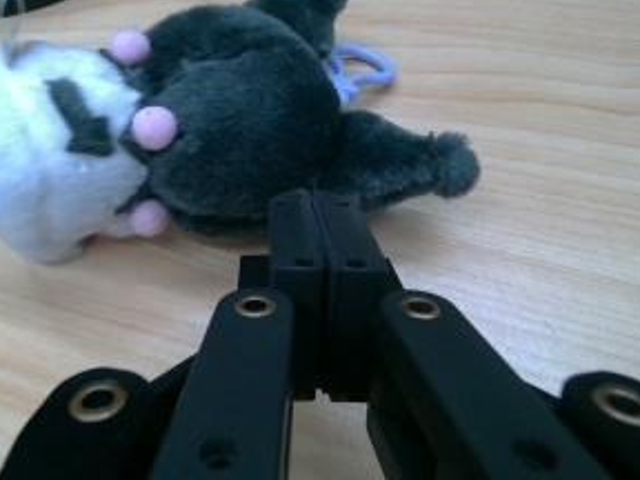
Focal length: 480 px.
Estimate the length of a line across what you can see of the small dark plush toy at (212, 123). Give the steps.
Real span ~ 6.1 cm
Endpoints: (192, 9), (232, 234)
Apparent span = sqrt((232 - 192)**2 + (234 - 9)**2) = 229 px
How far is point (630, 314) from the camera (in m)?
0.128
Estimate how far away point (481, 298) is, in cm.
13.2
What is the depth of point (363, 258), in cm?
8.0
